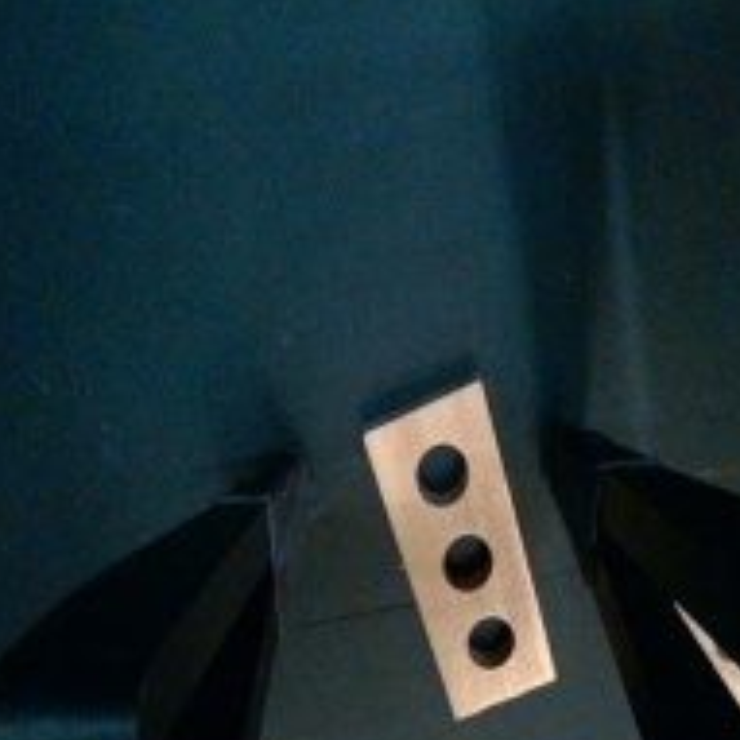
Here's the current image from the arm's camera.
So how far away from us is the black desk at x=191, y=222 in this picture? 132 millimetres
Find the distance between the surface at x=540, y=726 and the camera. 164 millimetres
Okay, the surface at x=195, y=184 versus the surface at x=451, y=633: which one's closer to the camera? The surface at x=195, y=184
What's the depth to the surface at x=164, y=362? 142 millimetres
